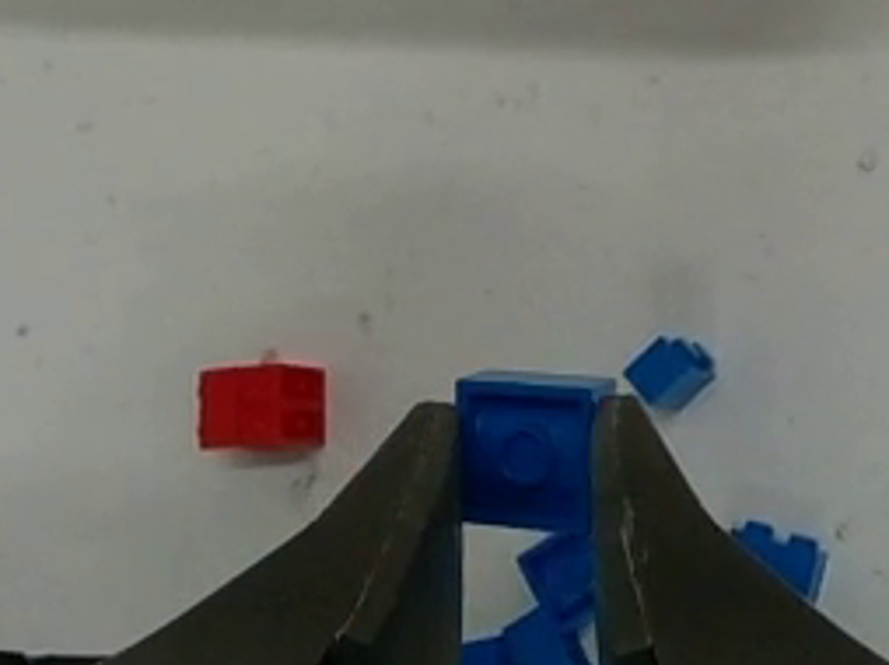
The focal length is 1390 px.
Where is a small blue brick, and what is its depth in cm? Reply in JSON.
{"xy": [523, 425], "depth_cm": 14.7}
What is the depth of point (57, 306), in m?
0.314
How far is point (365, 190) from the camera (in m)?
0.284
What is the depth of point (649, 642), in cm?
8.2
